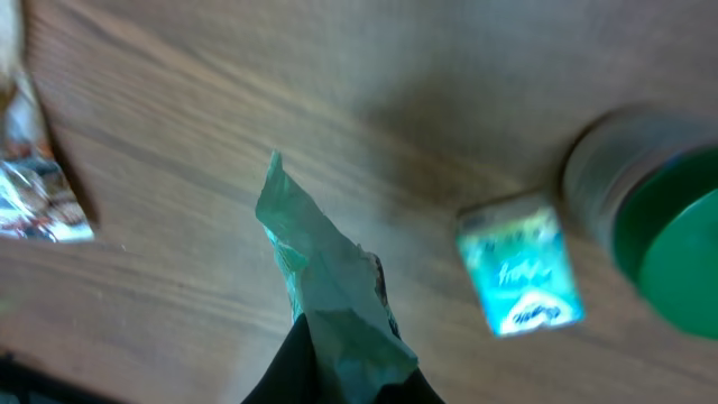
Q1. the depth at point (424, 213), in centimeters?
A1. 22 centimeters

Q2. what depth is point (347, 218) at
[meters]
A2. 0.23 meters

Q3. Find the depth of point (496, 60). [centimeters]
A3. 18 centimeters

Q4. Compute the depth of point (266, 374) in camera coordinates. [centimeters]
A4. 6 centimeters

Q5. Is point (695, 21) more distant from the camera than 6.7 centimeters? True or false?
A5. true

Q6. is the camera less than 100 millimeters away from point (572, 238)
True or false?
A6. false

